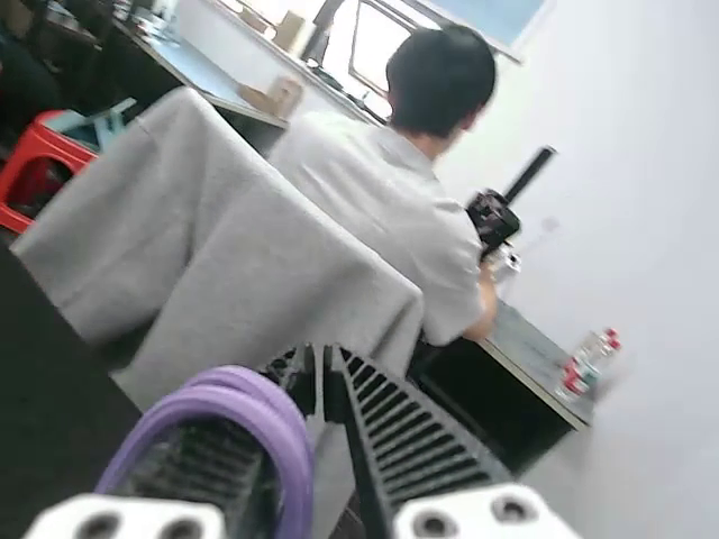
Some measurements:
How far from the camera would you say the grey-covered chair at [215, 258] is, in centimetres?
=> Maybe 66.5 centimetres.
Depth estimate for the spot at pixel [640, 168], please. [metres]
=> The depth is 1.643 metres.
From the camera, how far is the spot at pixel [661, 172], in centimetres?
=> 161.6 centimetres.
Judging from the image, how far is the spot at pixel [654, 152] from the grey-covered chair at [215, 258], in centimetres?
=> Somewhere around 151.5 centimetres.
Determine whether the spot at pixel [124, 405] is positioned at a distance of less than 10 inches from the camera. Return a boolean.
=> False
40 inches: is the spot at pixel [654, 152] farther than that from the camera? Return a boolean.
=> True
